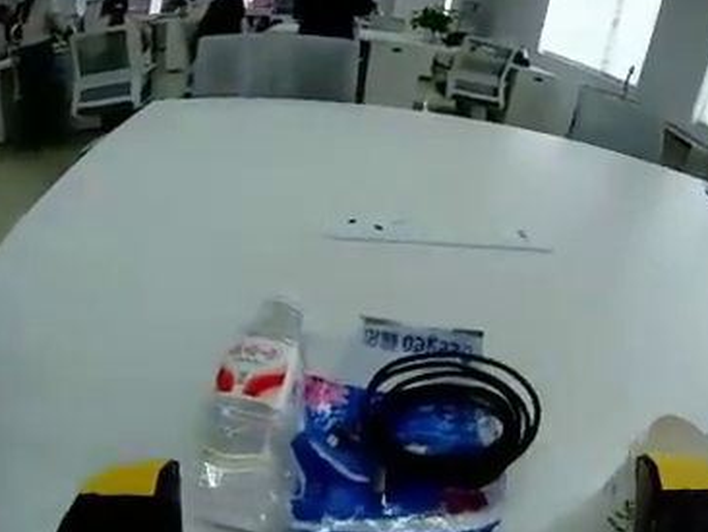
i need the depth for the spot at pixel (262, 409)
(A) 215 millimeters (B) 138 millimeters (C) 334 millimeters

(A) 215 millimeters

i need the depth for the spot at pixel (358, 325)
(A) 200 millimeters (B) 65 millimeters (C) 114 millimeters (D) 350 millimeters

(D) 350 millimeters

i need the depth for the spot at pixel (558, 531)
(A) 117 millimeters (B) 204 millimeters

(B) 204 millimeters

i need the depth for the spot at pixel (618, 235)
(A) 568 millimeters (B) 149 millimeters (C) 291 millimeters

(A) 568 millimeters

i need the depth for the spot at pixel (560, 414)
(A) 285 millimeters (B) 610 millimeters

(A) 285 millimeters

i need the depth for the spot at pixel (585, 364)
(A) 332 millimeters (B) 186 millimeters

(A) 332 millimeters

